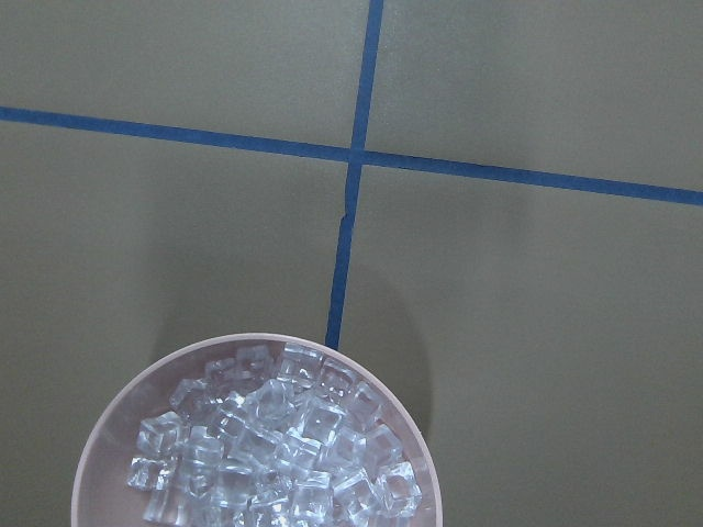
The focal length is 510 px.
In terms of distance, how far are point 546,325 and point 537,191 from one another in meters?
0.10

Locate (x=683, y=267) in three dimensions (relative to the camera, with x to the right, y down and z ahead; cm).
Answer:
(24.1, 0.4, 36.9)

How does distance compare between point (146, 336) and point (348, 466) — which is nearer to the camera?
point (348, 466)

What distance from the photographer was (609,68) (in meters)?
0.37

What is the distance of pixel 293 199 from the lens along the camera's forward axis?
0.37 meters

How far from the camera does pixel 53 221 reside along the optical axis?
0.38 m

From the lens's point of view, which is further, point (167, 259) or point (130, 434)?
point (167, 259)

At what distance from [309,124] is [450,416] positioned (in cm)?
23.8

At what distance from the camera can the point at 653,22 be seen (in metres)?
0.37

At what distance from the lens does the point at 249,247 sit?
1.225ft

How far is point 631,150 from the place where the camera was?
0.37 meters

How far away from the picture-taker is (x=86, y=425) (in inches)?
14.69

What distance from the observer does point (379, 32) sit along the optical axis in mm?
374

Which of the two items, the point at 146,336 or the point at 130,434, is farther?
the point at 146,336

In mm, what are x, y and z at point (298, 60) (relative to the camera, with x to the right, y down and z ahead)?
(-40, -148, 375)

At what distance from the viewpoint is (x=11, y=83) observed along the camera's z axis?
0.38 m

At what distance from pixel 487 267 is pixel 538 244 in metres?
0.04

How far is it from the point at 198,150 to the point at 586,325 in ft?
1.02

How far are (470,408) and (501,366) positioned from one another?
0.126 feet

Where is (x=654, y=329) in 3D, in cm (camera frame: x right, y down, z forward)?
(21.9, 5.0, 36.9)

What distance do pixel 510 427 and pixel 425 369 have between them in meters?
0.07
